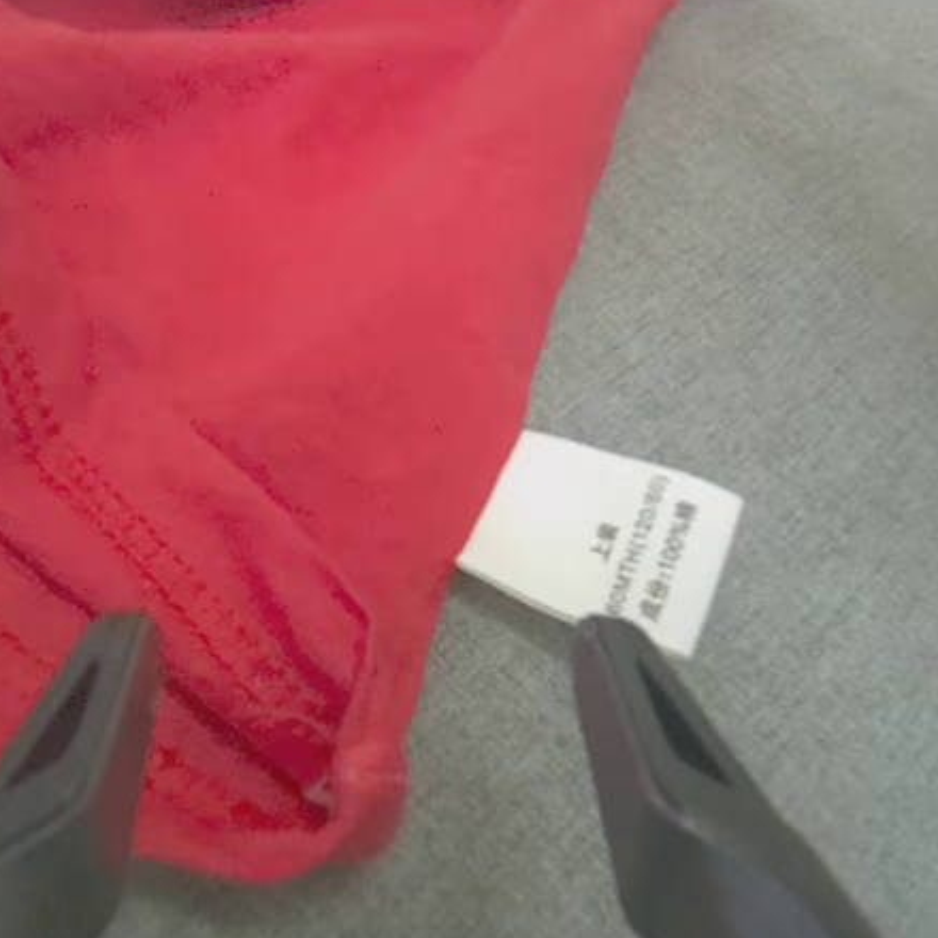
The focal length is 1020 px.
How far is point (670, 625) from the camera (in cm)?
12.5
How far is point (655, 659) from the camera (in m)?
0.099
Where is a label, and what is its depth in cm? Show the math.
Pixel: (606, 531)
Endpoints: (489, 501), (720, 577)
Size in the image = sqrt((720 - 489)^2 + (577 - 501)^2) = 243 px
Real size ≈ 3.1 cm
Distance from the camera = focal length * real size / size in the image = 1020 * 3.1 / 243 = 13.0 cm
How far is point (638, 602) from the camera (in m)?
0.127
